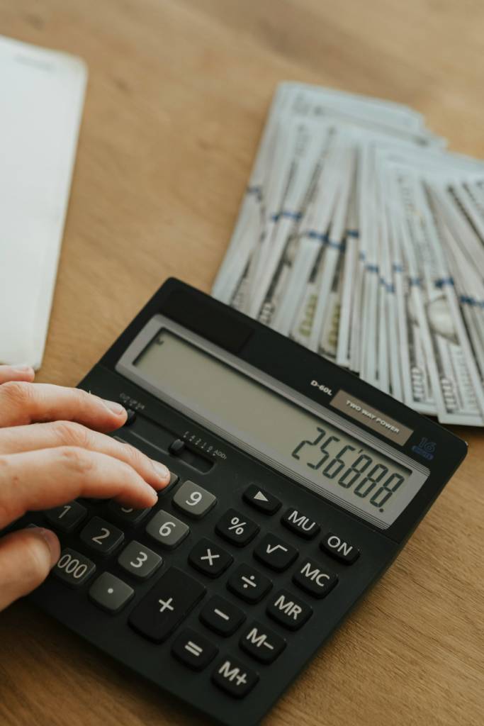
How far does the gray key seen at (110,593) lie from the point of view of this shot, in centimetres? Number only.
42.6

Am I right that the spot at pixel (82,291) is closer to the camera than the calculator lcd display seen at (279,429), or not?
No.

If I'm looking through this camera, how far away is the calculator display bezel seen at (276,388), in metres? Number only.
0.482

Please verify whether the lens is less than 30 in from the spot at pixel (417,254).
Yes.

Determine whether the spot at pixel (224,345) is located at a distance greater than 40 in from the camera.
No.

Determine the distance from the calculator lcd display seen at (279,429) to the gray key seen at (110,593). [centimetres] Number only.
9.3

